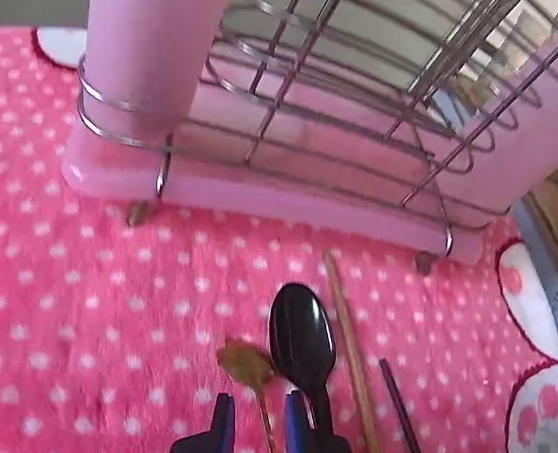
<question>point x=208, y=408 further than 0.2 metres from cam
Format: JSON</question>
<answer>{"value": false}</answer>
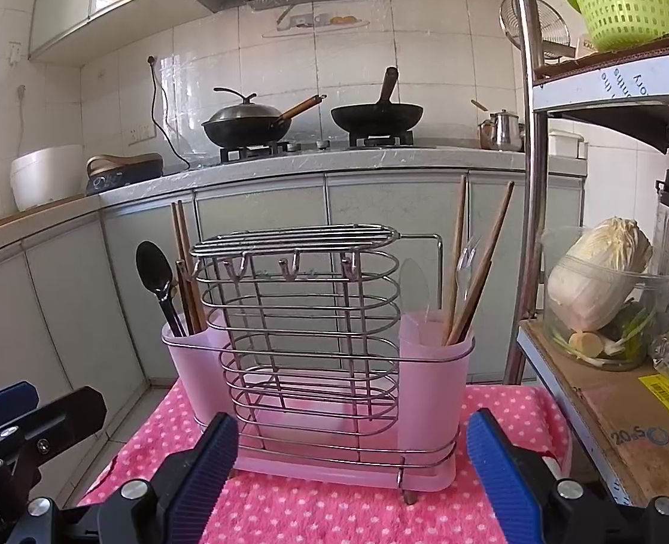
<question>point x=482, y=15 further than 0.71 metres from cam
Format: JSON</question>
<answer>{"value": true}</answer>
